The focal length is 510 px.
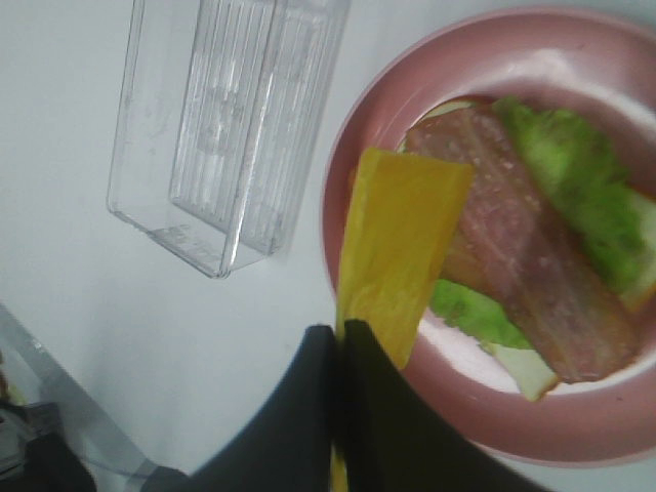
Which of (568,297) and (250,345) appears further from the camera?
(250,345)

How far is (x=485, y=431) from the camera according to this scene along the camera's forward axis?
25.5 centimetres

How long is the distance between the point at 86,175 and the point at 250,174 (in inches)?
8.67

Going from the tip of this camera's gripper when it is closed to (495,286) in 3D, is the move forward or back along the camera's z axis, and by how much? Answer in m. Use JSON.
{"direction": "forward", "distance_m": 0.119}

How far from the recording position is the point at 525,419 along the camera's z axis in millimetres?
251

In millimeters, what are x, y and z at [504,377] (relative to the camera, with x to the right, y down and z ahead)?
(90, 77, 264)

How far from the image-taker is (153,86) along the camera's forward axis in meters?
0.411

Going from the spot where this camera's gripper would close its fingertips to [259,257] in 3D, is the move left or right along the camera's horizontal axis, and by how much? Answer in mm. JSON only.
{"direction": "left", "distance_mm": 49}

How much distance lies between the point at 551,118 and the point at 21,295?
60.5 cm

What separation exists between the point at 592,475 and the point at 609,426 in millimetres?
41

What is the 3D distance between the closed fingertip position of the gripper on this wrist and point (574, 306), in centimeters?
14.0

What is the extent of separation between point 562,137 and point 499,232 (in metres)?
0.049

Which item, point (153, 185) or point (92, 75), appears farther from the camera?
point (92, 75)

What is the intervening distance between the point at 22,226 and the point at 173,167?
0.922 ft

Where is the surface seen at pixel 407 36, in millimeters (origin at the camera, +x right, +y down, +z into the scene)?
(45, -109, 293)

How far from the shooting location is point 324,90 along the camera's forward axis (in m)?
0.327

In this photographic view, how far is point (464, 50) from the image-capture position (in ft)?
0.836

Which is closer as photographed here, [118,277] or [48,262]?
[118,277]

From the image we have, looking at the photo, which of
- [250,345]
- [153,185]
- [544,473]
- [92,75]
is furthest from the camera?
[92,75]

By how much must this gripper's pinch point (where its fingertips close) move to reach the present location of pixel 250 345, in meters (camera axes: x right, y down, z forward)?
(-0.058, 0.058, 0.265)

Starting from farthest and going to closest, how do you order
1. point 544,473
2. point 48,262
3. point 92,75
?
point 48,262, point 92,75, point 544,473

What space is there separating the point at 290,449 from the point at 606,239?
18.9cm

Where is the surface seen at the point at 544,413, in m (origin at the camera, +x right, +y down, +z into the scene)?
(0.104, 0.090, 0.249)

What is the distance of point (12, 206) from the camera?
0.594m

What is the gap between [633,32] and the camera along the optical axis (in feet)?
0.669

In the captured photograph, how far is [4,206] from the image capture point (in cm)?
60.6

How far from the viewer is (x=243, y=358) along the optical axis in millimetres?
391
